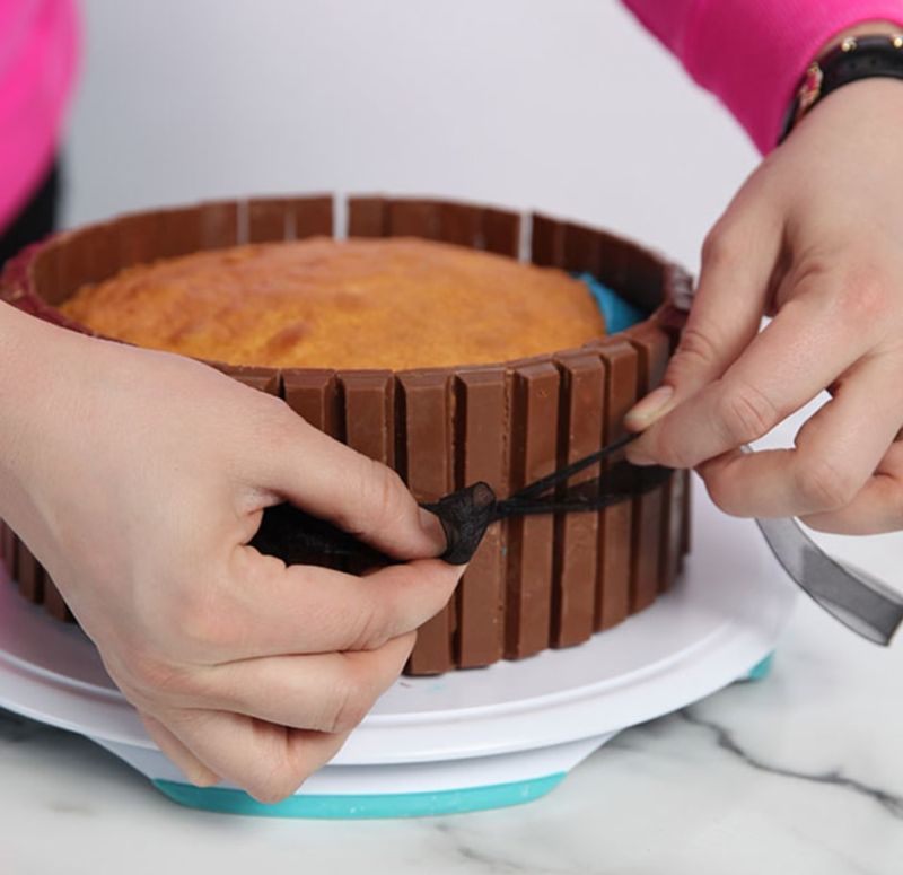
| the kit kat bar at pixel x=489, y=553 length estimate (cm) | 8.8 |
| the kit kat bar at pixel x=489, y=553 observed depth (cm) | 67.2 |
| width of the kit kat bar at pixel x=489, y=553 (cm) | 1.7 |
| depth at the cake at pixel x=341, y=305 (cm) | 72.8 |
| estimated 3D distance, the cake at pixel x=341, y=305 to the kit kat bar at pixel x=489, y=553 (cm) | 10.7 |
